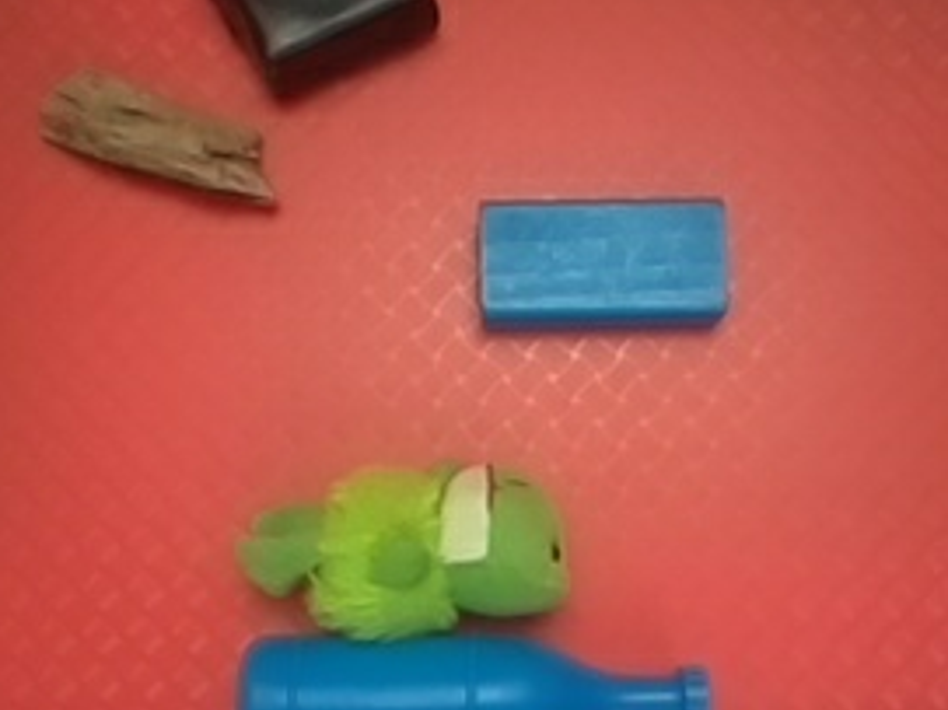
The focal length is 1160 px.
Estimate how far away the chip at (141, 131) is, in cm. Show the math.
Real size ≈ 6.1 cm
Edges: (47, 100), (262, 172)
Size in pixels = √((262 - 47)² + (172 - 100)²) = 227 px
Distance = focal length × real size / size in pixels = 1160 × 6.1 / 227 = 31.2 cm
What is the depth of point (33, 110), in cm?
30.4
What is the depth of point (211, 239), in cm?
30.1
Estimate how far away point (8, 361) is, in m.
0.297
